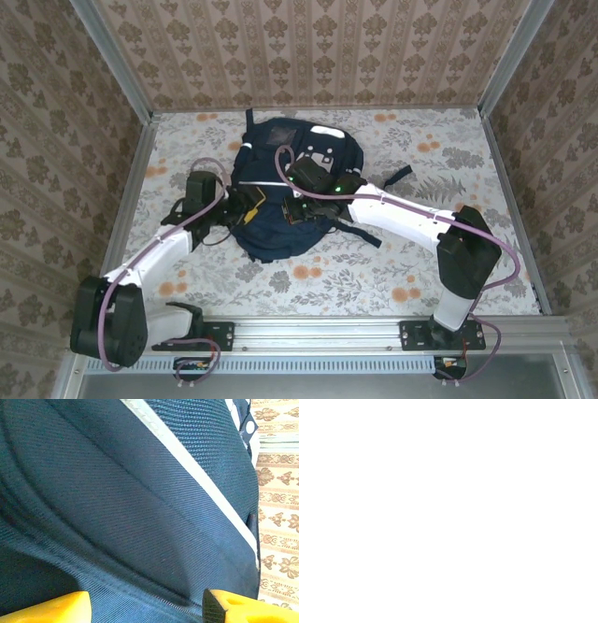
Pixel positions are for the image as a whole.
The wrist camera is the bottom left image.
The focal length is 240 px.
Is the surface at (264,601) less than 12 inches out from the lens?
No
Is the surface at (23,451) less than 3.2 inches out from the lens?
Yes
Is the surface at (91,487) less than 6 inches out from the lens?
Yes
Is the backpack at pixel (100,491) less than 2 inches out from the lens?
No
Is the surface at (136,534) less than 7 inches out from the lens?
Yes
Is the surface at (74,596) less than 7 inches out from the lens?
Yes
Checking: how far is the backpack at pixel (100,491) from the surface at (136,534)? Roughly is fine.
1 inch
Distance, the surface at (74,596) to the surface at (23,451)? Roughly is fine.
2 inches
